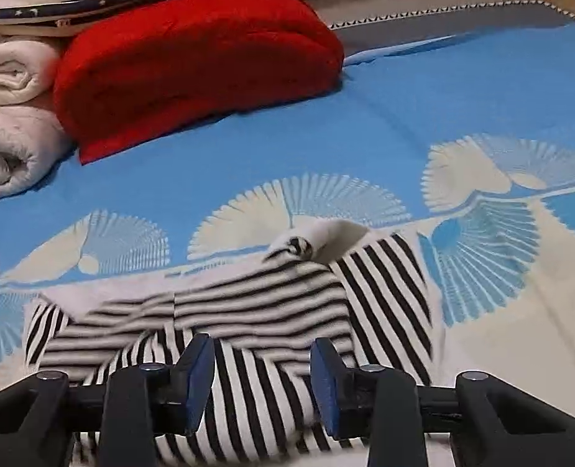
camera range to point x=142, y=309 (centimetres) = 44.1
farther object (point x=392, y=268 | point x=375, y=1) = point x=375, y=1
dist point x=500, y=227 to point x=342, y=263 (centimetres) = 19.6
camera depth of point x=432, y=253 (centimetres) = 48.4
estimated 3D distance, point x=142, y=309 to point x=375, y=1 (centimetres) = 116.7
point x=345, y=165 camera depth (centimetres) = 66.6
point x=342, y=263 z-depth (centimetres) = 45.1
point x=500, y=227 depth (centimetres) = 48.8
